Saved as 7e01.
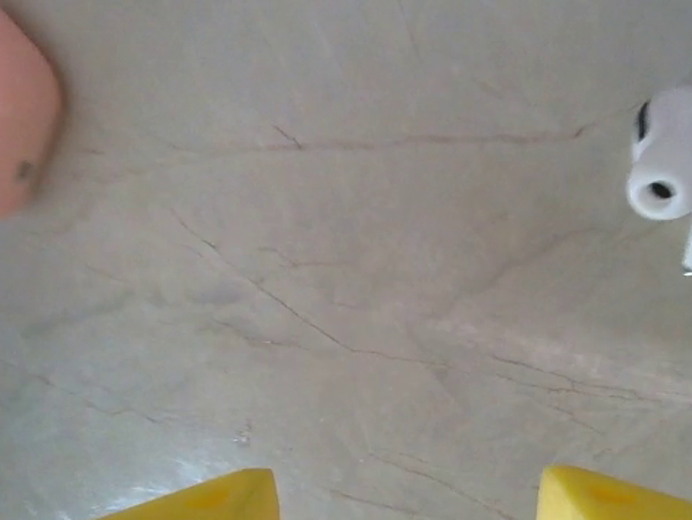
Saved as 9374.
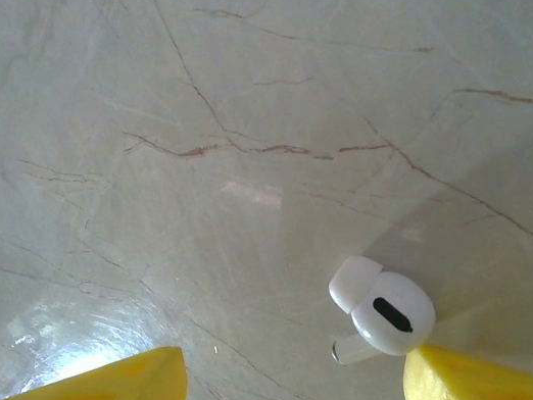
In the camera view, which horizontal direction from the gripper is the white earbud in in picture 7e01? Right.
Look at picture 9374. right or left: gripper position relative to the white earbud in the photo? Left.
